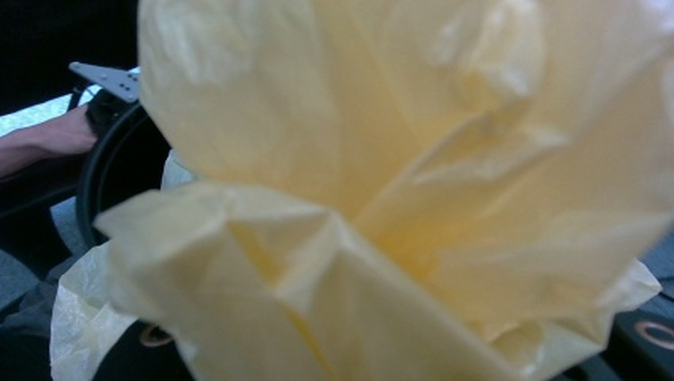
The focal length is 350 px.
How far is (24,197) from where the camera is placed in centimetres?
50.1

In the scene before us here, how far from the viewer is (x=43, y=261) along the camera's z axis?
60.2 centimetres

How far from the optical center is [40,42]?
897mm

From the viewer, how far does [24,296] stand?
53.8cm

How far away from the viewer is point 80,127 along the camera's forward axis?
44.1 centimetres

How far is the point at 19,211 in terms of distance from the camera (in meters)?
0.499

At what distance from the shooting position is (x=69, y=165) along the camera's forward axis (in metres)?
0.526

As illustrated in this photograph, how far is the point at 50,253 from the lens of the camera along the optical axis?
600 mm
